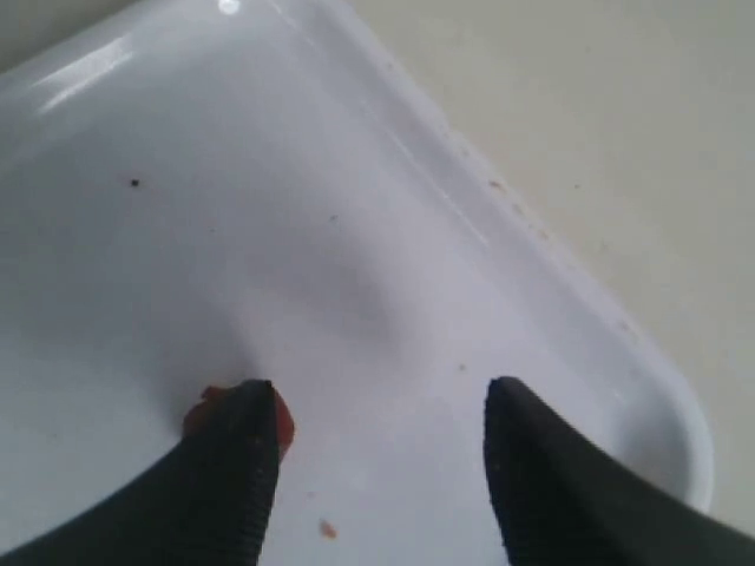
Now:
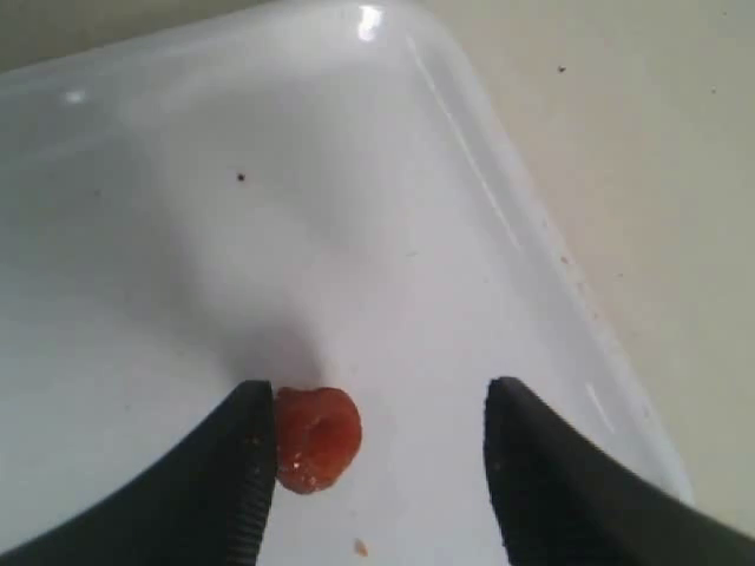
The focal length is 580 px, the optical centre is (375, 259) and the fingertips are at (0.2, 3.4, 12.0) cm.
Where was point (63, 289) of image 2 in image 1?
out of view
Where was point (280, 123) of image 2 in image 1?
[165, 120]
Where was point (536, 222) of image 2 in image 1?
[457, 155]
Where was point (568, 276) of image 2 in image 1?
[504, 202]
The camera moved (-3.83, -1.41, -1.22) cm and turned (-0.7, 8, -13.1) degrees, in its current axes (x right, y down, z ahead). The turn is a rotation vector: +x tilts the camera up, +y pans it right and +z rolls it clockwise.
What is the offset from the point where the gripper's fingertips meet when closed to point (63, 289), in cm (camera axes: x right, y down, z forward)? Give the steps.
In image 1: out of view, so can't triangulate
Estimated depth ≈ 13.9 cm
Right of the camera = (x - centre x) * depth / focal length = (63 - 375) * 13.9 / 580 = -7.5 cm
Down from the camera = (y - centre y) * depth / focal length = (289 - 259) * 13.9 / 580 = 0.7 cm
Offset = (right, down, depth) - fingertips = (-7.5, 0.7, 13.9) - (0.2, 3.4, 12.0) = (-7.7, -2.7, 1.9) cm
Between the fingers? no
